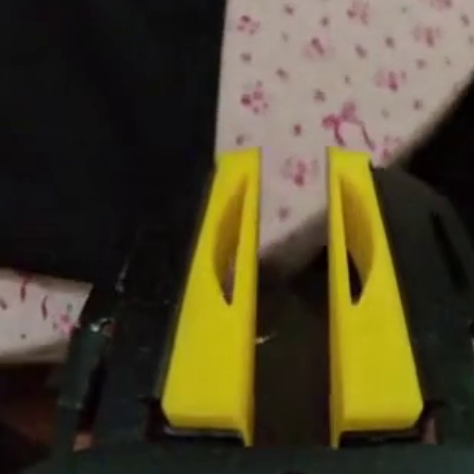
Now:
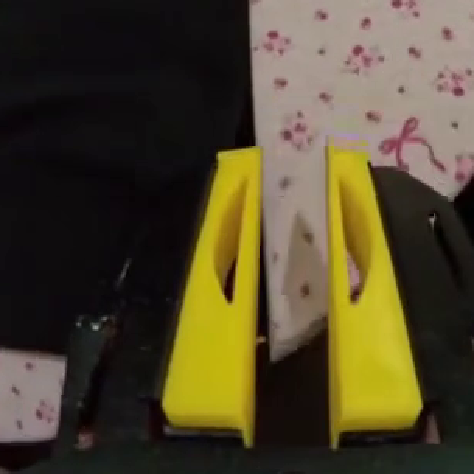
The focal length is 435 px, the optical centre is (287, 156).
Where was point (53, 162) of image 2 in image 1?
[29, 95]
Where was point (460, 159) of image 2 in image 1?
[387, 140]
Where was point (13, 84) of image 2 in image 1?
[0, 23]
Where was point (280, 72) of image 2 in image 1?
[247, 49]
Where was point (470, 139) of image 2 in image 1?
[396, 125]
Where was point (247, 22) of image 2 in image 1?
[225, 5]
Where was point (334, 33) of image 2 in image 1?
[297, 25]
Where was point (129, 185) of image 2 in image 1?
[99, 123]
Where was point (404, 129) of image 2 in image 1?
[344, 110]
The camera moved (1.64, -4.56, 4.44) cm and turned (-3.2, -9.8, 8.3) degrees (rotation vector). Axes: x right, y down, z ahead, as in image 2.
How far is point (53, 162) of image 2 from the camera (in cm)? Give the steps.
Same point in image 1: (29, 95)
Lens distortion: too large to triangulate
Depth ~ 30.1 cm
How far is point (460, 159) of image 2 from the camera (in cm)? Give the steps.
Same point in image 1: (387, 140)
Lens distortion: too large to triangulate
Depth ~ 25.4 cm
